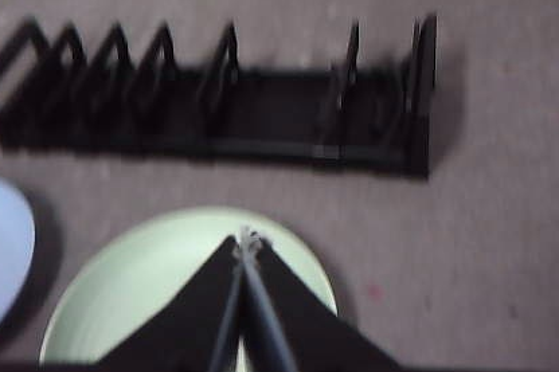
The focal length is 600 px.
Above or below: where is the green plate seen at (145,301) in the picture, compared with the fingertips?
below

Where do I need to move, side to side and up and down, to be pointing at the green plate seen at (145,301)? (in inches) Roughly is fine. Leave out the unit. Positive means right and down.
[-3, 8]

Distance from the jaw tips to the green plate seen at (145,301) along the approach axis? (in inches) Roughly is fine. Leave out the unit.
10

